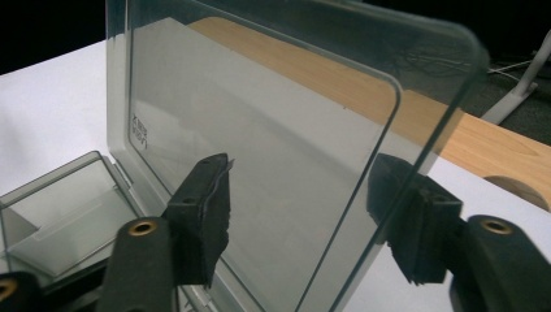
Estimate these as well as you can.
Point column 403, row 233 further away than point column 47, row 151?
No.
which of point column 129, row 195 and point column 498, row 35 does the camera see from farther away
point column 498, row 35
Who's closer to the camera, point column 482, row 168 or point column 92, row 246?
point column 92, row 246
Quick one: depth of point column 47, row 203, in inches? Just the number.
7.7
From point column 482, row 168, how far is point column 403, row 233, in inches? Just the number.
8.5
